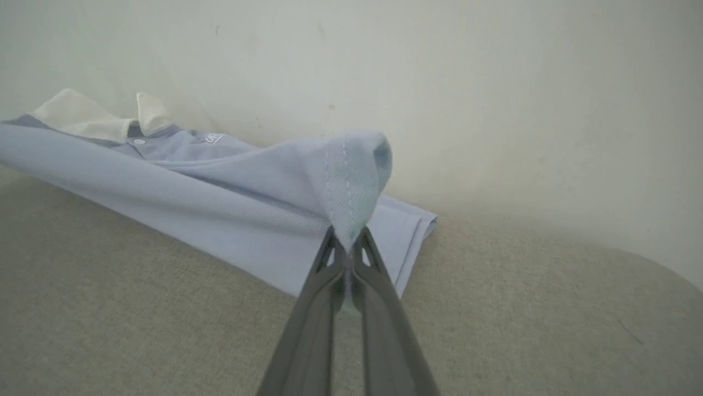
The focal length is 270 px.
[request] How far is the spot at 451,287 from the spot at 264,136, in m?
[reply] 0.358 metres
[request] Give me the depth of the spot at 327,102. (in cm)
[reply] 36.8 centimetres
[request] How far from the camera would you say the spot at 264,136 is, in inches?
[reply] 17.5 inches
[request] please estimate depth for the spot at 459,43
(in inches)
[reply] 10.8 inches
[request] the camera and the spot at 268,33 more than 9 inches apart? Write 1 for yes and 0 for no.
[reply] 1
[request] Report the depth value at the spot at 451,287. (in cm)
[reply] 23.5 centimetres
